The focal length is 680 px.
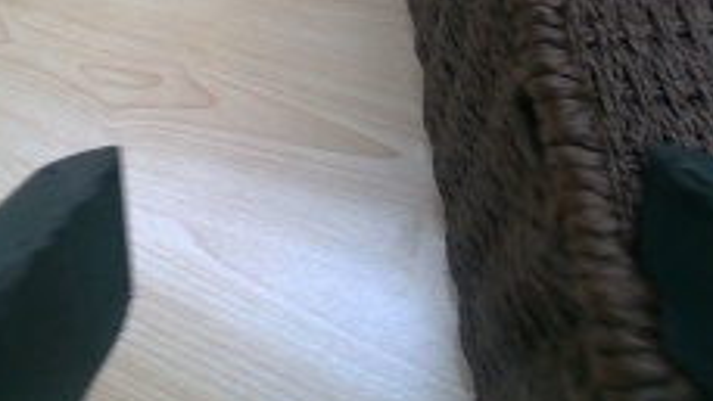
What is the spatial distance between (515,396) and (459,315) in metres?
0.06

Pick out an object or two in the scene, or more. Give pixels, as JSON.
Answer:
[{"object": "basket wall", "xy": [533, 181]}]

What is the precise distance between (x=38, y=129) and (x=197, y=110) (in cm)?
6.3

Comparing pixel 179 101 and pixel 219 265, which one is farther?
pixel 179 101

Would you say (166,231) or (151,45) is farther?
(151,45)

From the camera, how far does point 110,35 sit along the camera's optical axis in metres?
0.27

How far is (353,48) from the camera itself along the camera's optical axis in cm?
26.0

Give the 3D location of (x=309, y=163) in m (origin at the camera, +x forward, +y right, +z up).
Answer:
(0.241, -0.017, 0.014)

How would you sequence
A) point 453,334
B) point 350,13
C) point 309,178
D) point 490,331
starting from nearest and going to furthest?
point 490,331, point 453,334, point 309,178, point 350,13

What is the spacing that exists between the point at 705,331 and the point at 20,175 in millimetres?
234

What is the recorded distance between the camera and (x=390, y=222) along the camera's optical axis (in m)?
0.23

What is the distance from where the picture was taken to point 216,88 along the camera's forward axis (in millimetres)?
256

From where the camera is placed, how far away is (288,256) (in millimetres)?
227

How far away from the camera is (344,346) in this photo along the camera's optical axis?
214 millimetres

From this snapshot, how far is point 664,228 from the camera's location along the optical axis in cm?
8.8

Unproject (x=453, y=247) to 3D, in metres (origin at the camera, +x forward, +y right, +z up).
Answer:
(0.214, 0.030, -0.014)

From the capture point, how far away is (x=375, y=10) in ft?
0.87
